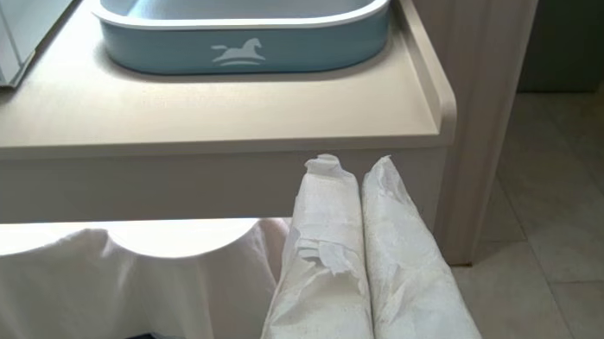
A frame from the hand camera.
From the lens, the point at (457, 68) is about 125 centimetres away.
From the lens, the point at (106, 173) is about 55 centimetres away.
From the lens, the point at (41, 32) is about 68 centimetres away.
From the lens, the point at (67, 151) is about 53 centimetres away.
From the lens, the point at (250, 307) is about 81 centimetres away.
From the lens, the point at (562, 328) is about 140 centimetres away.
